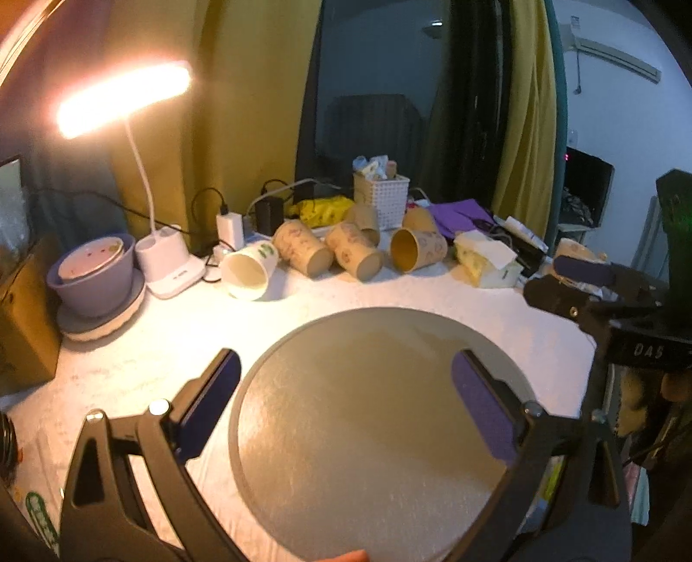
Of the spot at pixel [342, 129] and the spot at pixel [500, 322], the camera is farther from the spot at pixel [342, 129].
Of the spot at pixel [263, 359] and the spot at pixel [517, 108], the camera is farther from the spot at pixel [517, 108].
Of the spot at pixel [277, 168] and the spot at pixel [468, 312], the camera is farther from the spot at pixel [277, 168].
